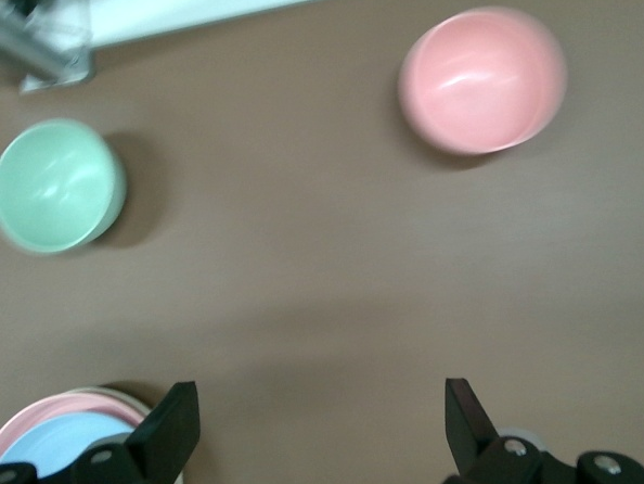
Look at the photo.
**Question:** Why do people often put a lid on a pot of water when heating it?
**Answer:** A lid keeps heat and steam in, so the water boils sooner.

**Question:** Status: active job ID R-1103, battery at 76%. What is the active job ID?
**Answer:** The active job ID is R-1103.

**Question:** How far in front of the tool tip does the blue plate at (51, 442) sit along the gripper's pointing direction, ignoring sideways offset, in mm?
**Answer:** 245 mm forward.

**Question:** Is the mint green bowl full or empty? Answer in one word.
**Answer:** Empty

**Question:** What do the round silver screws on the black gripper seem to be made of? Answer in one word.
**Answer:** Metal

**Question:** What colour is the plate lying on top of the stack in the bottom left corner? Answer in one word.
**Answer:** Blue

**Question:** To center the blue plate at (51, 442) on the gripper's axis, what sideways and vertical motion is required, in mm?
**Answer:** About 292 mm to the left and 181 mm down.

